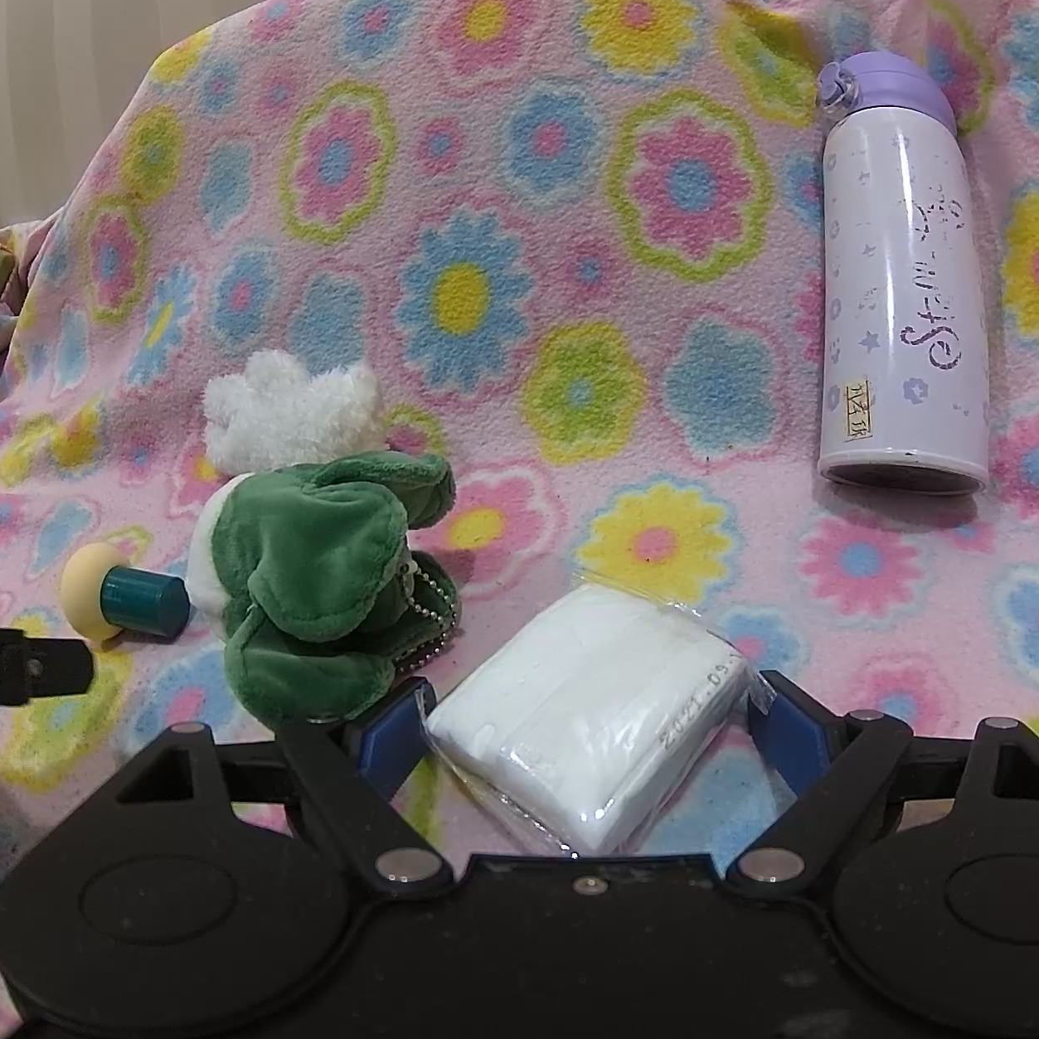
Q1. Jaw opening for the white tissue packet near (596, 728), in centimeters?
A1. roughly 5.6 centimeters

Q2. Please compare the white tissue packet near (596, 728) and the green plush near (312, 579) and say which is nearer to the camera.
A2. the white tissue packet

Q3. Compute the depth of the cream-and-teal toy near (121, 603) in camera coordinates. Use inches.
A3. roughly 7.0 inches

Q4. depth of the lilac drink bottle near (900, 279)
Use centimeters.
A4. roughly 17.7 centimeters

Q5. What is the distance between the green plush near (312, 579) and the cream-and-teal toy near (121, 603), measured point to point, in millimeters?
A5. roughly 113 millimeters

